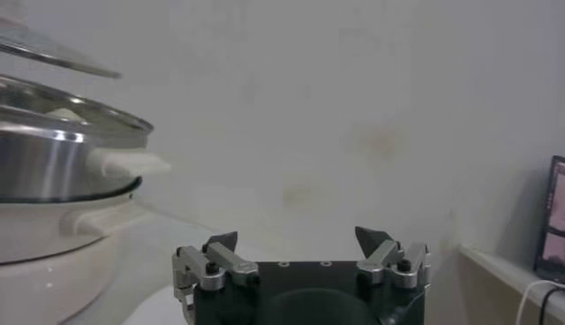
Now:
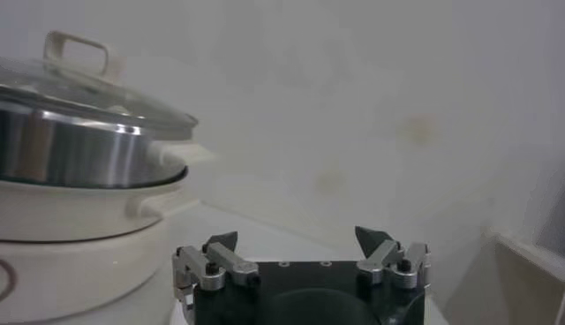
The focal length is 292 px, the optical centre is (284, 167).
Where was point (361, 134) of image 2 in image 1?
[329, 145]
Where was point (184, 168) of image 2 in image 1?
[137, 179]
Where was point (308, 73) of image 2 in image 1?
[276, 83]
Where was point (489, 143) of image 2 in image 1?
[451, 156]
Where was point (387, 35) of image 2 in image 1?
[355, 48]
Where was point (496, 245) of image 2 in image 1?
[458, 255]
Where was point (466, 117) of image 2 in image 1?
[429, 130]
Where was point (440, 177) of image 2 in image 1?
[405, 189]
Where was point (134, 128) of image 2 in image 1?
[77, 135]
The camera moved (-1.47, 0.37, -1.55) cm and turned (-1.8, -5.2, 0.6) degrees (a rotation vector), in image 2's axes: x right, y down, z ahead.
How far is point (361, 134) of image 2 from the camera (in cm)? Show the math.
In image 1: (329, 145)
Lens distortion: small
With the camera's turn undone = (329, 145) rotated by (1.8, 5.2, -0.6) degrees = (356, 135)
Parallax in x = 356 - 361 = -5 px, too small to triangulate
Depth ~ 64.4 cm
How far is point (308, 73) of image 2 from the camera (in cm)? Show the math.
In image 1: (276, 83)
Lens distortion: small
With the camera's turn undone = (276, 83) rotated by (1.8, 5.2, -0.6) degrees = (302, 73)
Parallax in x = 302 - 308 = -6 px, too small to triangulate
Depth ~ 64.5 cm
